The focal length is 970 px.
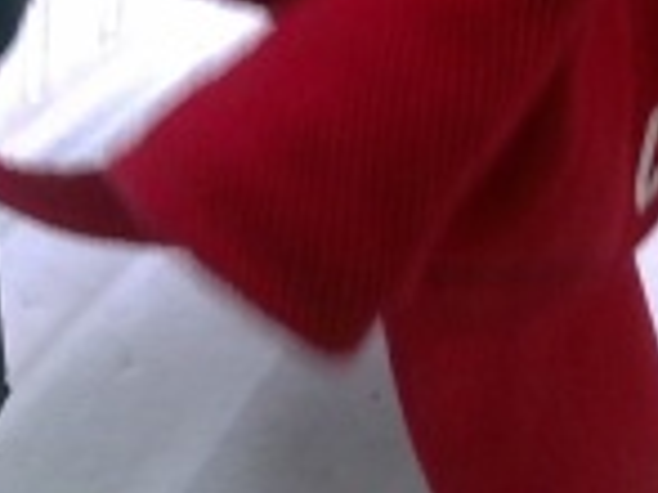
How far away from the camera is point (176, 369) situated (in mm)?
287

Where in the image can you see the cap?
[414,42]

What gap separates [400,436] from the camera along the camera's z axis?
289 mm

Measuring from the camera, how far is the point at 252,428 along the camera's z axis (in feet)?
0.919

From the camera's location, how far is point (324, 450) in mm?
281

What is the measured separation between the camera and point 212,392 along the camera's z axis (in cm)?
28.5

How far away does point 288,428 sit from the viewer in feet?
0.927

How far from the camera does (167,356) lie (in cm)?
28.9

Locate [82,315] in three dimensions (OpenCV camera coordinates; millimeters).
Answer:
(-74, 21, 292)

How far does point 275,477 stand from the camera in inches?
10.71
